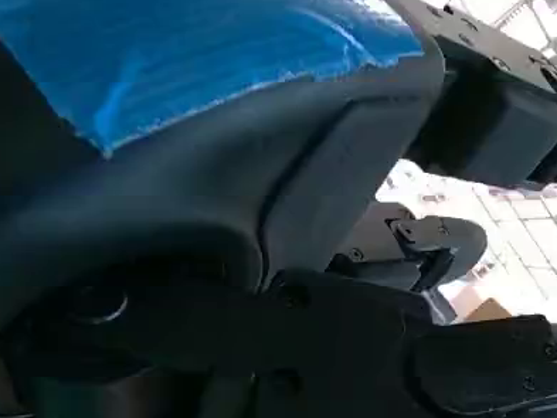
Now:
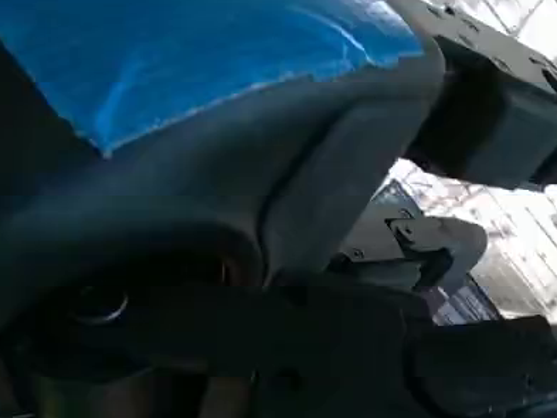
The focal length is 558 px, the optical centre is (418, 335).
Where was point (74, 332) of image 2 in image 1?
on the gripper
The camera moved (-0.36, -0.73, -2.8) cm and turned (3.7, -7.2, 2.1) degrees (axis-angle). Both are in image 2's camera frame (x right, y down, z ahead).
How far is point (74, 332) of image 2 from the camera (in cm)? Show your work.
In image 1: it moves with the camera, so can't triangulate
Depth ~ 5.8 cm
